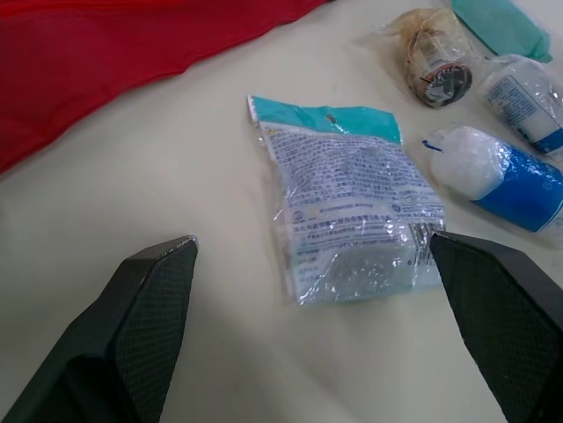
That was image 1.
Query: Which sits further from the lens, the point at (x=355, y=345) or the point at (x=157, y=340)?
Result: Comparing how far the point at (x=157, y=340) and the point at (x=355, y=345) are from the camera, the farther is the point at (x=355, y=345).
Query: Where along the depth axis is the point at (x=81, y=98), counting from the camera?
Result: The distance from the camera to the point at (x=81, y=98) is 105 millimeters.
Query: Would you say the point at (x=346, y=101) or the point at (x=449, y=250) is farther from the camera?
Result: In this photo, of the point at (x=346, y=101) and the point at (x=449, y=250), the more distant one is the point at (x=346, y=101).
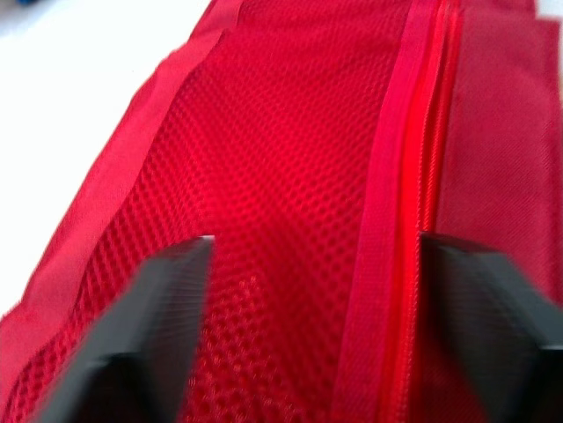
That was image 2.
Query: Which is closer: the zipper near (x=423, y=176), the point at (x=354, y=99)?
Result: Comparing the zipper near (x=423, y=176) with the point at (x=354, y=99), the nearer to the camera is the zipper near (x=423, y=176).
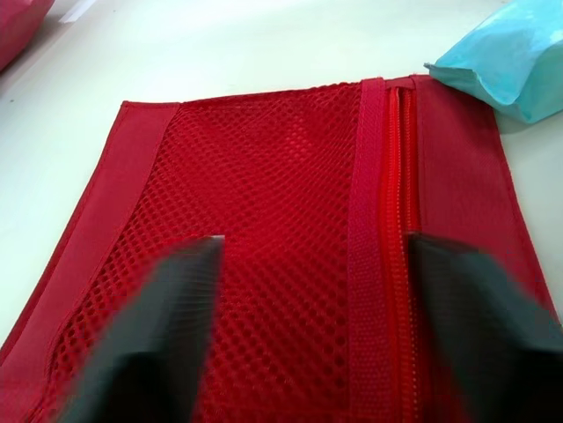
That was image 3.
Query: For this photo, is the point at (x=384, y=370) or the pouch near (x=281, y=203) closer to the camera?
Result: Between the pouch near (x=281, y=203) and the point at (x=384, y=370), the nearer to the camera turns out to be the point at (x=384, y=370).
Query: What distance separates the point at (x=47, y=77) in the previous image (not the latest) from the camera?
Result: The point at (x=47, y=77) in the previous image (not the latest) has a depth from the camera of 223 millimeters.
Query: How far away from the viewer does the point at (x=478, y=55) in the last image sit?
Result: The estimated depth of the point at (x=478, y=55) in the last image from the camera is 132 millimeters.
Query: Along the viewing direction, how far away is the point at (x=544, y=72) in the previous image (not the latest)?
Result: The depth of the point at (x=544, y=72) in the previous image (not the latest) is 123 millimeters.
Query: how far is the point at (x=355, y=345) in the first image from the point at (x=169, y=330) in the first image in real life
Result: Between the point at (x=169, y=330) in the first image and the point at (x=355, y=345) in the first image, the distance is 60 millimeters.
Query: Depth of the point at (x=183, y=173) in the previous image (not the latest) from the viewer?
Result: The point at (x=183, y=173) in the previous image (not the latest) has a depth from the camera of 135 millimeters.
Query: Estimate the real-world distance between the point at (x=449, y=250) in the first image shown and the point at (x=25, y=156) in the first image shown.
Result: The point at (x=25, y=156) in the first image shown lies at a distance from the point at (x=449, y=250) in the first image shown of about 119 millimeters.
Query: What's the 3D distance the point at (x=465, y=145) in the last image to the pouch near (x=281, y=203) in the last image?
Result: The actual distance between the point at (x=465, y=145) in the last image and the pouch near (x=281, y=203) in the last image is close to 71 millimeters.
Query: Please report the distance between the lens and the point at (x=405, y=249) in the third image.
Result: From where the picture was taken, the point at (x=405, y=249) in the third image is about 102 millimeters away.
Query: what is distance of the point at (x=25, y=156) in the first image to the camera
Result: By my estimate, the point at (x=25, y=156) in the first image is 95 millimeters from the camera.
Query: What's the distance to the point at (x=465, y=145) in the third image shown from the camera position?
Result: By my estimate, the point at (x=465, y=145) in the third image shown is 127 millimeters from the camera.
